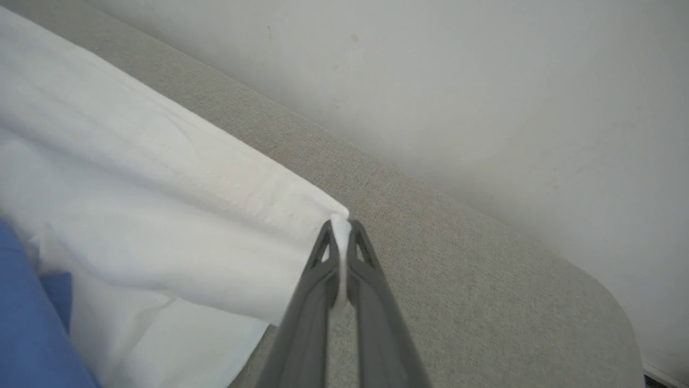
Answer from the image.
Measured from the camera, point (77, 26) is thirty-two centimetres away.
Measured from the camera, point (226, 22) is thirty-seven centimetres away.
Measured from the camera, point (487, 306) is twenty-four centimetres away.
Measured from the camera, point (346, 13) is twenty-nine centimetres away.
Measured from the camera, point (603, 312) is twenty-eight centimetres away.
